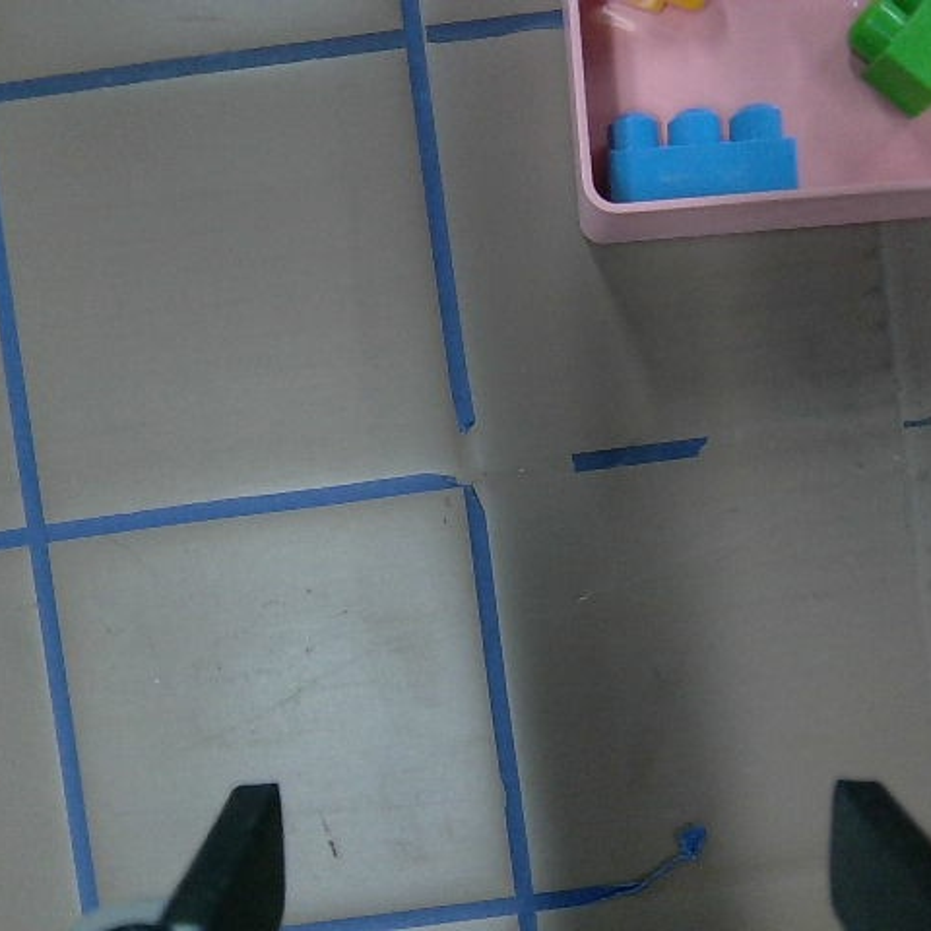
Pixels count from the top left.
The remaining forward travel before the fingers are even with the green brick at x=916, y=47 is 317 millimeters.
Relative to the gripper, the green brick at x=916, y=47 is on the right.
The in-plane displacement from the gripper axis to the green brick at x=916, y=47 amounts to 197 millimeters right and 234 millimeters up.
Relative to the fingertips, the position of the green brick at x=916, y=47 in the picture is higher.
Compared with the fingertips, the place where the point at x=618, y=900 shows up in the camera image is lower.
